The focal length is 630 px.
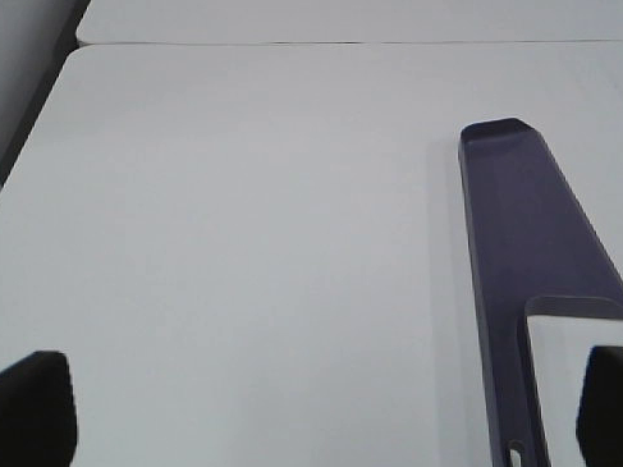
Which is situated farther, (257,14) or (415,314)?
(257,14)

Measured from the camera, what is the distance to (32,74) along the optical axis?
654mm

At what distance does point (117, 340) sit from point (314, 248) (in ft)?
0.497

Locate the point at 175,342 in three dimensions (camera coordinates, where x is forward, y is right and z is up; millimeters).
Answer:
(422, -90, -72)

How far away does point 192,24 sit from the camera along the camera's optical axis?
672 mm

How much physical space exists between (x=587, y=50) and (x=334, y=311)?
0.410 meters

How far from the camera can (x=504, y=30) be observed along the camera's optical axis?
2.174 ft

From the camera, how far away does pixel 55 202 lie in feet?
1.660

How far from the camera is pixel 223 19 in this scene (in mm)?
677

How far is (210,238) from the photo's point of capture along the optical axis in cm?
48.0

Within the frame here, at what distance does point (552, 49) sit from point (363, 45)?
0.628 ft

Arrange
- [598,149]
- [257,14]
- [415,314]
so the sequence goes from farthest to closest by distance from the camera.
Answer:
[257,14], [598,149], [415,314]

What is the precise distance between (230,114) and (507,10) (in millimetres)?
336

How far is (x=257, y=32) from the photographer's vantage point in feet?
2.174

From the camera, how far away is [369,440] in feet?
1.235

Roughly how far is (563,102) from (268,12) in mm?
323

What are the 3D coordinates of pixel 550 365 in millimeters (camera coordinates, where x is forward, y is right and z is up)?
(409, 155, -85)

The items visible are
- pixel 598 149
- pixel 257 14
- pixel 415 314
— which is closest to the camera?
pixel 415 314

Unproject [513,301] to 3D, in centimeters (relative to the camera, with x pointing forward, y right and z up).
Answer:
(43.5, 14.0, -4.7)

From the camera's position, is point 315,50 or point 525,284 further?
point 315,50

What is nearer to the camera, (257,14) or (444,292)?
(444,292)

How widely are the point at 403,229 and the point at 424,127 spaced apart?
124mm

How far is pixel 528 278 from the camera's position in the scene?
17.68 inches
